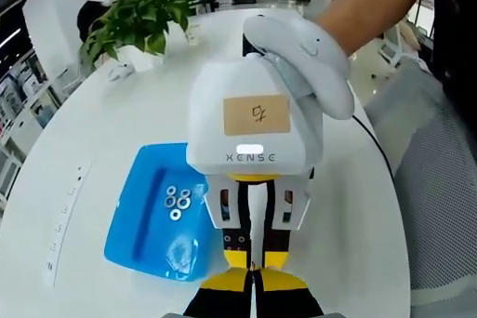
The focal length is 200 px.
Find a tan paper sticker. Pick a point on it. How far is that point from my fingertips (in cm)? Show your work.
Where the fingertips would meet: at (257, 272), depth ≈ 11.6 cm
Tan paper sticker: at (253, 114), depth ≈ 7.2 cm
Ahead = object depth - fingertip depth = 7.2 - 11.6 = -4.4 cm
Right of the fingertips ≈ -0.3 cm
Down from the fingertips ≈ -8.4 cm
Total distance = sqrt(ahead^2 + right^2 + down^2) = sqrt((-4.4)^2 + (-0.3)^2 + (-8.4)^2) = 9.5 cm
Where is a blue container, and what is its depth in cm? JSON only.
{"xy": [150, 244], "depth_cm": 22.5}
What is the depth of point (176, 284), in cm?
20.0
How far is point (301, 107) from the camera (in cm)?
8.2
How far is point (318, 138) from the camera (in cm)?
8.9
